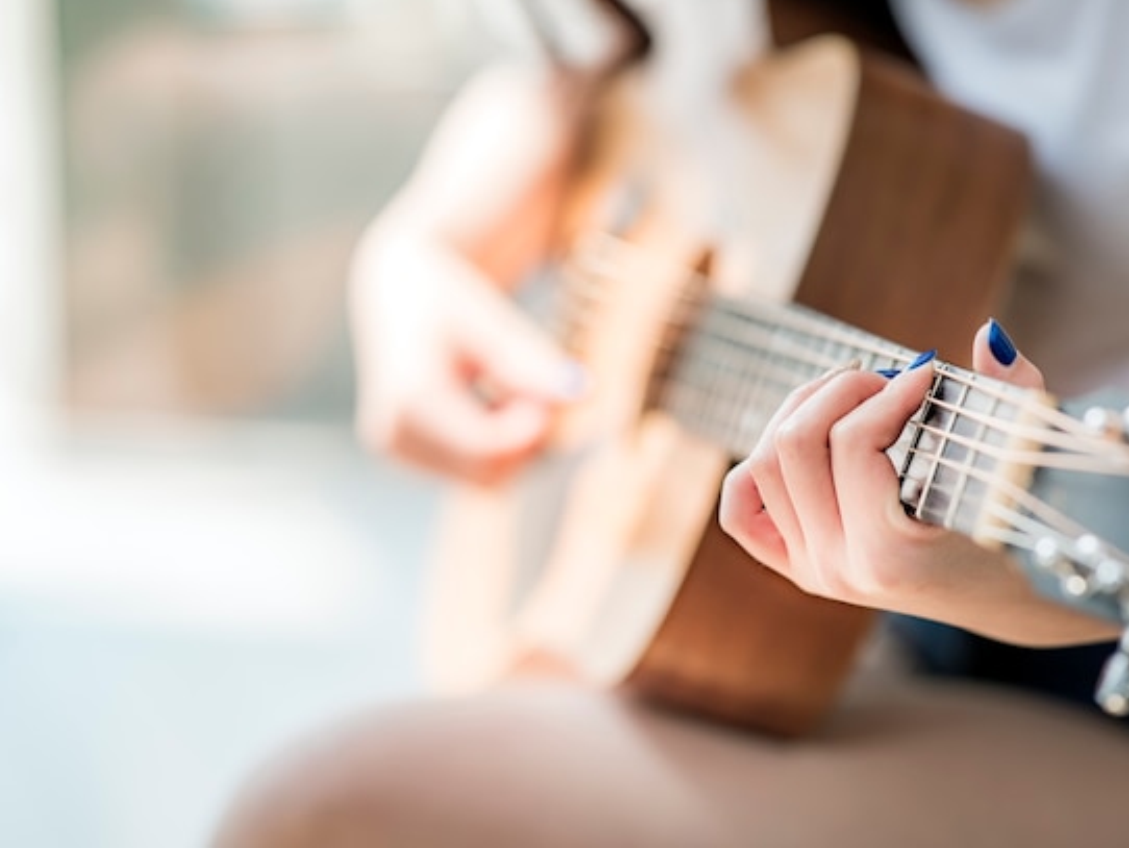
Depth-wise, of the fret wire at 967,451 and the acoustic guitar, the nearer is the fret wire.
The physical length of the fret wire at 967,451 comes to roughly 42 mm.
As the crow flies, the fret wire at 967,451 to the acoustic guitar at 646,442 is 465 mm.
